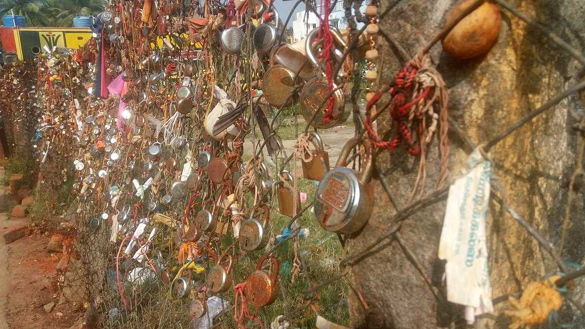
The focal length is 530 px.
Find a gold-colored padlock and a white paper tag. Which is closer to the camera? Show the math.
Gold-colored padlock: at (316, 160), depth: about 65.1 cm
White paper tag: at (468, 239), depth: about 42.8 cm
Depths: 42.8 < 65.1
Closer to the camera: white paper tag
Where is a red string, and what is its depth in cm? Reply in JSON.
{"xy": [398, 111], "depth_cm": 46.1}
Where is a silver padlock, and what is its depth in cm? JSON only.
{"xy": [345, 193], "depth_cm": 51.6}
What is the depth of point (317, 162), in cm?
65.0
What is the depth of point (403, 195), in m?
0.498
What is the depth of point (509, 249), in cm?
47.2
